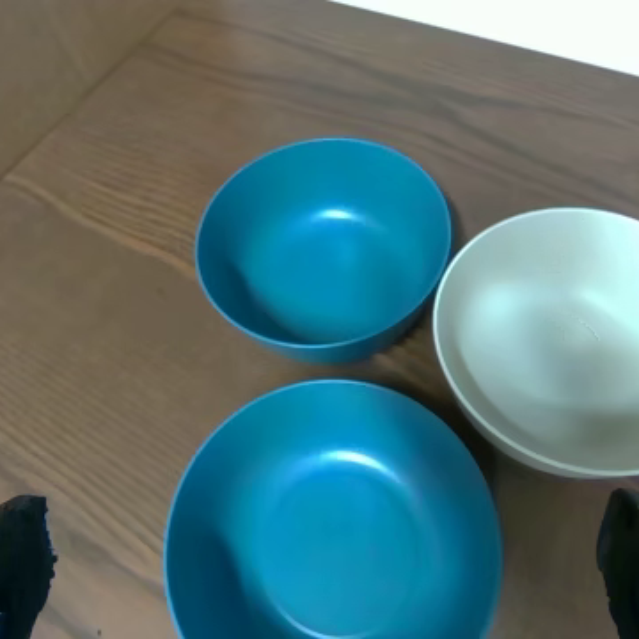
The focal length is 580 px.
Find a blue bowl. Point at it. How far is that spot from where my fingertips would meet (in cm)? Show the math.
Where the fingertips would meet: at (308, 525), depth ≈ 9.5 cm
Blue bowl: at (334, 542), depth ≈ 33.9 cm
Ahead = object depth - fingertip depth = 33.9 - 9.5 = 24.4 cm
Right of the fingertips ≈ 1.3 cm
Down from the fingertips ≈ 9.7 cm
Total distance = √(ahead² + right² + down²) = √(24.4² + 1.3² + 9.7²) = 26.3 cm
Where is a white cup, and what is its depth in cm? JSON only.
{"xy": [595, 334], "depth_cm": 38.6}
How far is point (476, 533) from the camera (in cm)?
29.2
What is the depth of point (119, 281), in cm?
46.0
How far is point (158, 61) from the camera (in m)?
0.593
